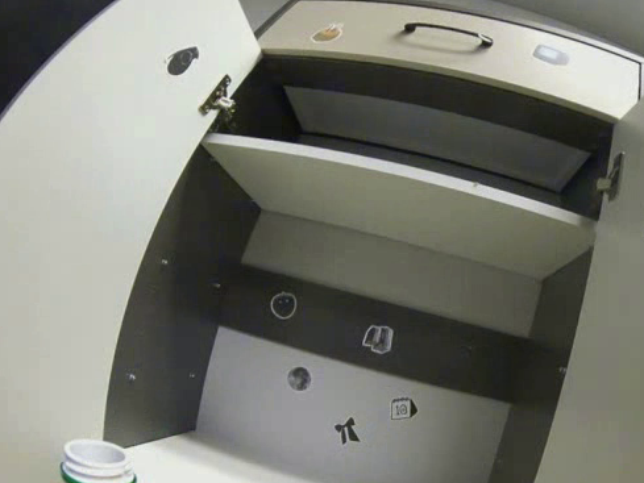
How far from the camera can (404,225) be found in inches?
22.30

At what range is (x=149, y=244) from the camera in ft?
1.542

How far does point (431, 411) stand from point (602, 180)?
426 millimetres

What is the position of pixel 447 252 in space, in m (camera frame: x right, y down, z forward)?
(0.184, 0.016, 0.603)

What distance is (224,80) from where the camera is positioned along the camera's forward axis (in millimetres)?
486

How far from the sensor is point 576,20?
144.8 centimetres

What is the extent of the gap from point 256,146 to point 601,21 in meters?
1.830

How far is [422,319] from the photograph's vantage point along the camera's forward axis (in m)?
0.591

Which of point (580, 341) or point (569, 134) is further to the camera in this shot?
point (569, 134)

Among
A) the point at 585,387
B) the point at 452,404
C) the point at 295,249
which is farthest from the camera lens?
the point at 295,249

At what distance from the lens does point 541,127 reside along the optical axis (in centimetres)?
47.1

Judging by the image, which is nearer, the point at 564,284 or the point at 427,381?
the point at 564,284

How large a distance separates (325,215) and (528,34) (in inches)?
16.39

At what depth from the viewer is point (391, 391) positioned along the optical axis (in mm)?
569

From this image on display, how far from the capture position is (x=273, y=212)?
0.715 meters

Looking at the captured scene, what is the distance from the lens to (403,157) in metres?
0.713

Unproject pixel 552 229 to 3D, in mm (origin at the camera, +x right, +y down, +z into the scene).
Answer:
(243, -22, 402)

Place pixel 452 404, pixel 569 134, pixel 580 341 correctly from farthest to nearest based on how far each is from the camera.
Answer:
pixel 452 404
pixel 569 134
pixel 580 341

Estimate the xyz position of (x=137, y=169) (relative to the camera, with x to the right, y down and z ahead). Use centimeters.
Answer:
(-19.9, -9.2, 40.8)

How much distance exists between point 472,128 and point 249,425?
606mm

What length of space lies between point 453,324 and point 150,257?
42.9 cm

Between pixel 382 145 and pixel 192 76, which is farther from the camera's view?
pixel 382 145

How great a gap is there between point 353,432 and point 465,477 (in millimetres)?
187
